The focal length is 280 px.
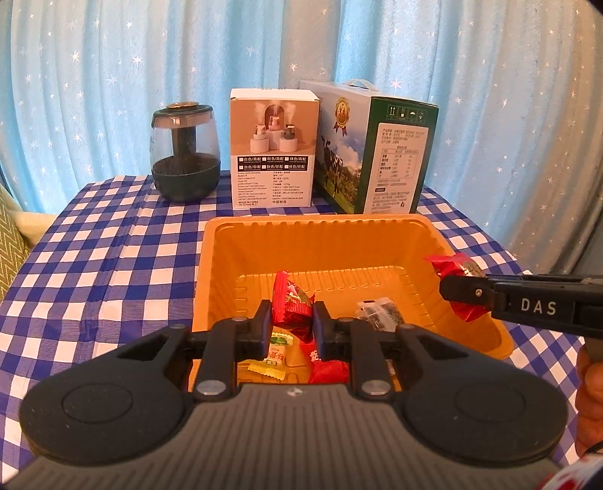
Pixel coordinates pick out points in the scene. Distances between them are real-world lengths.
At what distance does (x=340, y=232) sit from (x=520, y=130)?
76.8cm

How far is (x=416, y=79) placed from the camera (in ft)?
1.851

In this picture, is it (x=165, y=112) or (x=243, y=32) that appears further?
(x=243, y=32)

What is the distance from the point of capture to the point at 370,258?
347mm

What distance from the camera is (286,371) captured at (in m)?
0.234

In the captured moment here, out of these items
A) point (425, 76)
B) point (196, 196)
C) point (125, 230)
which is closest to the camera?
point (125, 230)

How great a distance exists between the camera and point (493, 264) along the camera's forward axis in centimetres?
37.3

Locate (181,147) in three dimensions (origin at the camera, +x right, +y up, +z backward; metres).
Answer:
(-0.188, 0.153, -0.425)

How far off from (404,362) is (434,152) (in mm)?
807

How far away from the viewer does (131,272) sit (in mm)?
314

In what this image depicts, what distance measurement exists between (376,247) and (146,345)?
12.04 inches

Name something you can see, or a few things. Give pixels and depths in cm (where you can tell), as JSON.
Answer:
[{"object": "orange plastic tray", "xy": [323, 241], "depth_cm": 32.6}, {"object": "small red snack packet", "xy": [292, 301], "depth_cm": 14.4}, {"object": "white carton", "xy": [273, 150], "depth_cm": 41.7}, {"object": "dark glass humidifier", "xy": [185, 150]}, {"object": "yellow candy", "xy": [274, 352]}, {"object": "clear dark packet", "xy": [378, 310]}]

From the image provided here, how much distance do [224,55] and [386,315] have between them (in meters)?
0.676

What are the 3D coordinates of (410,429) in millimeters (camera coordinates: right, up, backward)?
(24, -39, -44)

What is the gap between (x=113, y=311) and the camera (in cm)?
26.1

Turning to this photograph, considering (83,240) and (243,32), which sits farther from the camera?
(243,32)

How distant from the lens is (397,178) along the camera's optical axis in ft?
1.315

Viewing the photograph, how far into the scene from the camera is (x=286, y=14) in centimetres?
46.4
